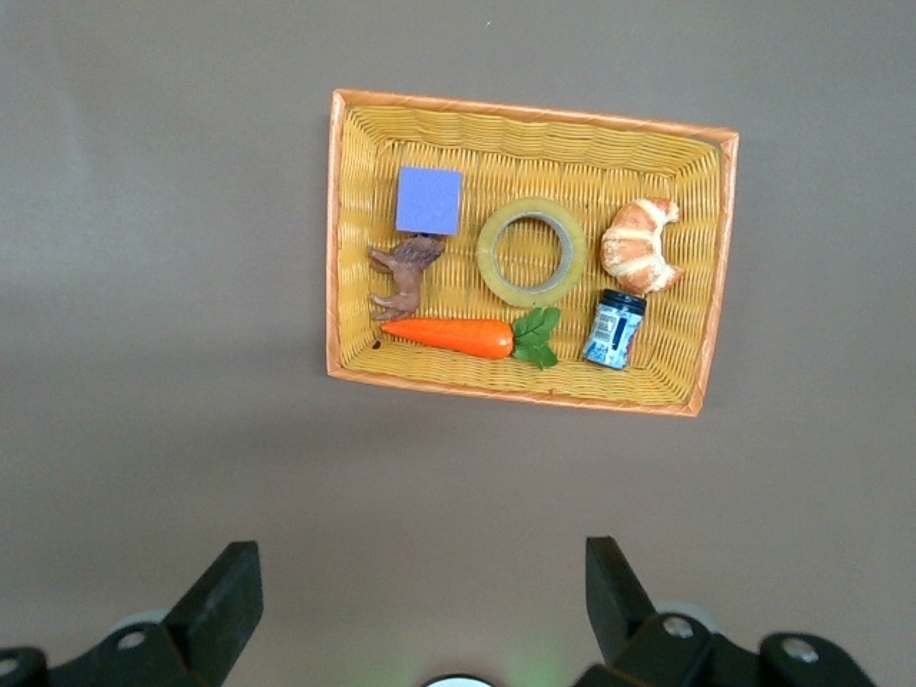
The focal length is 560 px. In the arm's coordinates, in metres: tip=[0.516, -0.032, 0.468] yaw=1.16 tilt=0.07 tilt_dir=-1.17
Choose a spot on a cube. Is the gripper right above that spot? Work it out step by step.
Cube: pixel (427, 192)
Where the gripper would land: (466, 334)
Offset right in the picture ≈ -0.034 m
Offset up in the picture ≈ 0.144 m
Picture right, in the arm's axes = (cos(yaw), sin(yaw)) = (cos(1.16), sin(1.16)) = (0.399, 0.917)
Picture up, in the arm's axes = (-sin(yaw), cos(yaw)) = (-0.917, 0.399)
Move = offset right × picture right + offset up × picture up = -0.034 × (0.399, 0.917) + 0.144 × (-0.917, 0.399) = (-0.146, 0.026) m
New position = tip + move = (0.516, -0.032) + (-0.146, 0.026) = (0.370, -0.006) m
Distance to move = √((-0.146)² + 0.026²) = 0.148 m
Lined up (within 0.02 m)? 0.148 ≥ 0.02, so no
